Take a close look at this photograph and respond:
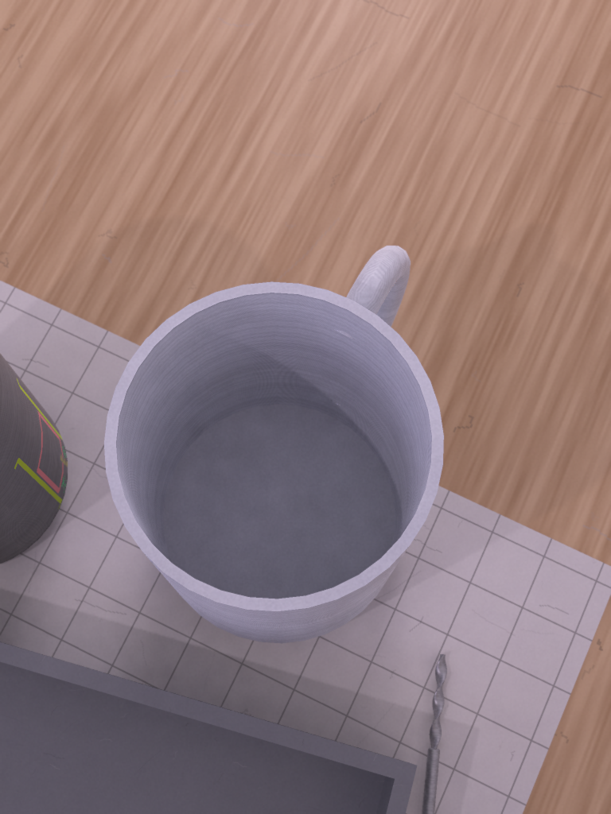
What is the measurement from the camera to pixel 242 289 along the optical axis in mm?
290

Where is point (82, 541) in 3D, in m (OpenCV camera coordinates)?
(-0.077, 0.046, 0.381)

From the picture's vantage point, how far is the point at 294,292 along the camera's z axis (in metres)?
0.29

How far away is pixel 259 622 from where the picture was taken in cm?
30.1

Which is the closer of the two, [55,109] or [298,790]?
[298,790]

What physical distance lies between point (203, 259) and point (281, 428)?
7.2 centimetres

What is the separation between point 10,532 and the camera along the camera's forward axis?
349mm

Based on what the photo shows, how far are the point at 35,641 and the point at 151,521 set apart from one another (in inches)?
2.71

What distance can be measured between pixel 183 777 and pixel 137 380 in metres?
0.14

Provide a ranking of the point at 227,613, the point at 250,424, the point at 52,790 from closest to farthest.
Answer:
1. the point at 227,613
2. the point at 52,790
3. the point at 250,424

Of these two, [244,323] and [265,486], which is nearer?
[244,323]

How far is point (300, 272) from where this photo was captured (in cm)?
41.0

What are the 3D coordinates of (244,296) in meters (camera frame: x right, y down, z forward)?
(-0.016, -0.029, 0.291)

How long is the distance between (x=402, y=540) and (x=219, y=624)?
0.333ft

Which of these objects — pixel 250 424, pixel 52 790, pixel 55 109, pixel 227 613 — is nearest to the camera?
pixel 227 613

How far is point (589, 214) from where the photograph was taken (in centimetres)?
41.7

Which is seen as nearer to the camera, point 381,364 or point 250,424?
point 381,364

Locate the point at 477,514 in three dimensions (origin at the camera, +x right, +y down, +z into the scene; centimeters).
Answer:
(6.0, 3.7, 38.5)

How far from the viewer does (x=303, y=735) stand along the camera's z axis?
0.33 metres

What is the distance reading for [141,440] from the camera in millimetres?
316

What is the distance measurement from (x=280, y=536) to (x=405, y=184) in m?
0.14

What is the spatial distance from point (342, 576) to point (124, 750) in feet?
0.30

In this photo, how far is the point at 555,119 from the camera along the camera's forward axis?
42.8 centimetres
